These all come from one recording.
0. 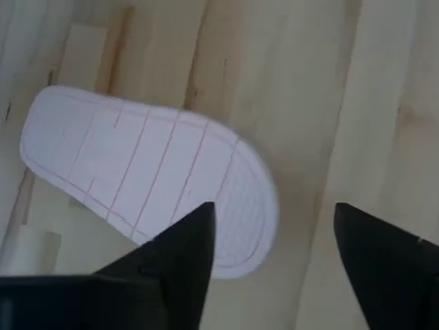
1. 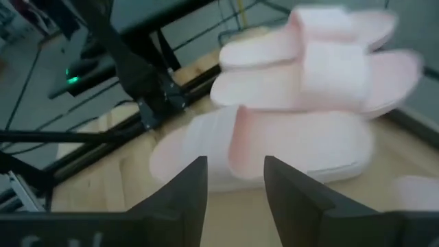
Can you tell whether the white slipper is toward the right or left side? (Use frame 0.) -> left
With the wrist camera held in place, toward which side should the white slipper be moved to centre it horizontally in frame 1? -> left
